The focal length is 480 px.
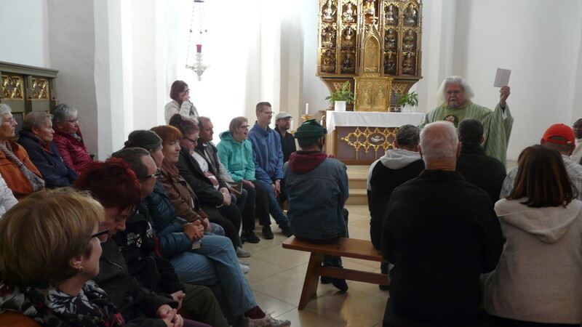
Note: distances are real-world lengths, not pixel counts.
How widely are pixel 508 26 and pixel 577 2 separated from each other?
50.0 inches

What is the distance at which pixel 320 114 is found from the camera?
9.94 m

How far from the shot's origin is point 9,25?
14.2ft

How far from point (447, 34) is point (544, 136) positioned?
7809mm

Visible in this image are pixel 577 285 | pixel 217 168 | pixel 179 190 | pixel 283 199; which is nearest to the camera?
pixel 577 285

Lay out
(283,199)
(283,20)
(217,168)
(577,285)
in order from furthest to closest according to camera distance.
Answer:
(283,20) → (283,199) → (217,168) → (577,285)

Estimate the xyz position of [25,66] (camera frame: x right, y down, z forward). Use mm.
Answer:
(-2430, -890, 4402)

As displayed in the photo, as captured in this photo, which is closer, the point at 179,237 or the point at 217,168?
the point at 179,237

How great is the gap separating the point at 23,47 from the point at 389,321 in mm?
4353

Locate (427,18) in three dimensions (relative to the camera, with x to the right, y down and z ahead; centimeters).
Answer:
(286, -304, 1006)

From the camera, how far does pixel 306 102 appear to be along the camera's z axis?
33.7ft

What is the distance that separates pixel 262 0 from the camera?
9039 mm

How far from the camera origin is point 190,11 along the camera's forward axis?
817cm

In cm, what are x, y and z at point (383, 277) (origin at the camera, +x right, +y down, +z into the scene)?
(63, 78, 329)

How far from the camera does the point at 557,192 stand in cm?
207

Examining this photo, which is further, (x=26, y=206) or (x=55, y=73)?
(x=55, y=73)

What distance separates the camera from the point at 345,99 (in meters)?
8.49

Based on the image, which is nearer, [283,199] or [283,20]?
[283,199]

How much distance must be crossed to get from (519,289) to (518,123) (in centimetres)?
892

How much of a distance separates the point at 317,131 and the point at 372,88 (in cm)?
581

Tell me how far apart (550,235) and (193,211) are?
2119mm

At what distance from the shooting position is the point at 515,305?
2.09 m

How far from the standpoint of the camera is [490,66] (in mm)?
10195
